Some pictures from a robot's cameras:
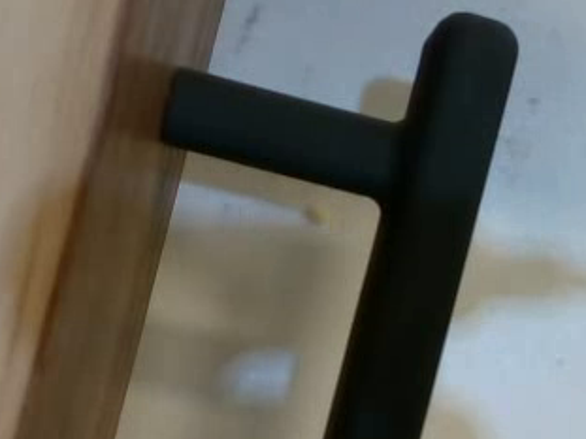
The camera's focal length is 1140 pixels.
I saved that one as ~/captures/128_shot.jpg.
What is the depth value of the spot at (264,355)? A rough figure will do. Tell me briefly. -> The camera depth at the spot at (264,355) is 0.26 m.
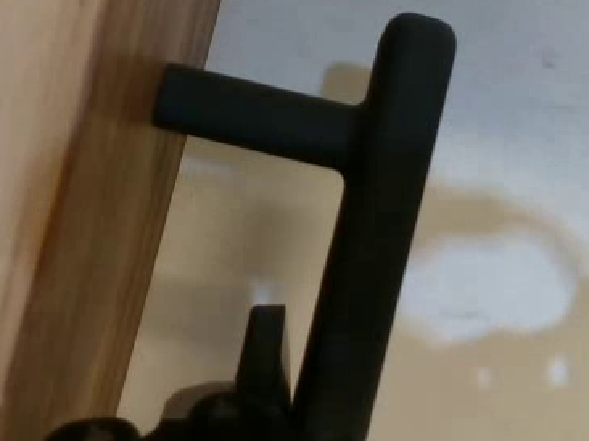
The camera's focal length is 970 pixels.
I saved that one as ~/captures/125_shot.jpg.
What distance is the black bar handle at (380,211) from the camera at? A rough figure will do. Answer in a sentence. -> Relative to the camera, the black bar handle at (380,211) sits at a depth of 0.17 m.
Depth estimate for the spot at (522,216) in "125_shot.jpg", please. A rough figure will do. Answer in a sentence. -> The distance between the lens and the spot at (522,216) in "125_shot.jpg" is 0.26 m.
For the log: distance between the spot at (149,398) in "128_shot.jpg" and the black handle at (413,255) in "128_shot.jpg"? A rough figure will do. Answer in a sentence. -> As the crow flies, the spot at (149,398) in "128_shot.jpg" to the black handle at (413,255) in "128_shot.jpg" is 0.10 m.
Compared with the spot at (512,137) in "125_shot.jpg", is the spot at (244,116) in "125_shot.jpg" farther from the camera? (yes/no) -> no
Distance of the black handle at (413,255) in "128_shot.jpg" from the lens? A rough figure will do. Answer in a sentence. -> The camera depth at the black handle at (413,255) in "128_shot.jpg" is 0.18 m.
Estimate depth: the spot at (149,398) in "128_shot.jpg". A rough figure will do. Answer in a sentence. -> The camera sees the spot at (149,398) in "128_shot.jpg" at a depth of 0.26 m.
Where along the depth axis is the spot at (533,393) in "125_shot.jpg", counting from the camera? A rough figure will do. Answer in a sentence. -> From the lens, the spot at (533,393) in "125_shot.jpg" is about 0.25 m away.
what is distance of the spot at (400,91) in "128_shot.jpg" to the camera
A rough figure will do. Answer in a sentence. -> Relative to the camera, the spot at (400,91) in "128_shot.jpg" sits at a depth of 0.26 m.
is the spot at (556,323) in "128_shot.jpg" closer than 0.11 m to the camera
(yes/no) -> no
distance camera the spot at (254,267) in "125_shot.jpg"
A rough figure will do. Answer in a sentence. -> The camera depth at the spot at (254,267) in "125_shot.jpg" is 0.26 m.
